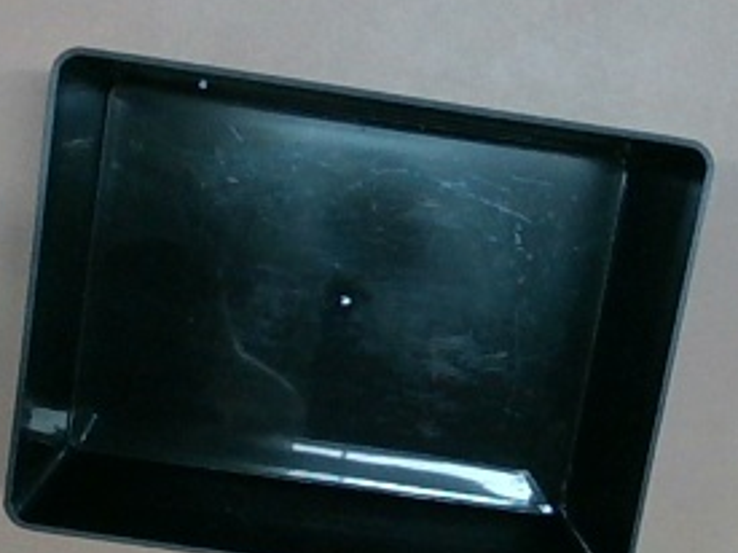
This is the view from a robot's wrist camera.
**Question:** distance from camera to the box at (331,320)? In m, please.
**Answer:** 0.614

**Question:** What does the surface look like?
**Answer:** It is a plain, pale pinkish-beige surface.

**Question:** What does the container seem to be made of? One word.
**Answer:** Plastic

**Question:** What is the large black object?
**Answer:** It is an empty rectangular tray or bin with rounded corners.

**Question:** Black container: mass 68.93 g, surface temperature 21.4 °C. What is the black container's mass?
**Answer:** 68.93 g

